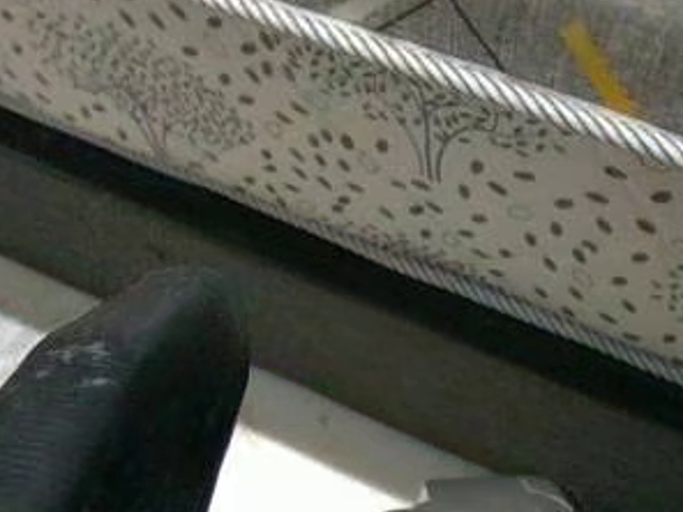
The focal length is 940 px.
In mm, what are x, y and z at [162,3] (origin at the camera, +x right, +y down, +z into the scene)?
(-63, -91, 354)

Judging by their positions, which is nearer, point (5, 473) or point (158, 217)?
point (5, 473)

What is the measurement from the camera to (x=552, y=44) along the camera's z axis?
0.908 feet

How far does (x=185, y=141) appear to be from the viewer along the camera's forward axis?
0.435m

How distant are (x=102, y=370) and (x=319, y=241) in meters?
0.376

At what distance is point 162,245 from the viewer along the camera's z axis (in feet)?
1.710

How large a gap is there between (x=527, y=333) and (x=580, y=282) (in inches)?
2.38

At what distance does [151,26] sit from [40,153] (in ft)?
0.543

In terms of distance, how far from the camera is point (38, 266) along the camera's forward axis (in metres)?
0.690

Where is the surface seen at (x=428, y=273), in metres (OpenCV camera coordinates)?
(0.039, 0.008, 0.418)

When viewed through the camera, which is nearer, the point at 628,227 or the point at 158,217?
the point at 628,227

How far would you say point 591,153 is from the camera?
0.295 m

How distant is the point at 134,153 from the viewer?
473 mm

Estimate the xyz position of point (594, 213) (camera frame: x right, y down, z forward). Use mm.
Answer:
(87, -14, 317)

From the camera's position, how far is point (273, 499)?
590 mm

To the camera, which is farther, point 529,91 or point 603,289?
point 603,289

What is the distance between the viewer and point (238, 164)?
427 mm

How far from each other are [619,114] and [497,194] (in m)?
0.070

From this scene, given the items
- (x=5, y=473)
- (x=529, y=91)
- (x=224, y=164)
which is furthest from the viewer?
(x=224, y=164)

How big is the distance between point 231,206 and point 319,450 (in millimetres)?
205

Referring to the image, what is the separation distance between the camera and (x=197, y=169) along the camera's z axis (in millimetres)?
455

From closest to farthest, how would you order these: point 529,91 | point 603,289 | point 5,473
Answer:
point 5,473, point 529,91, point 603,289

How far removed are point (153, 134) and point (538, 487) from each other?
0.266 metres
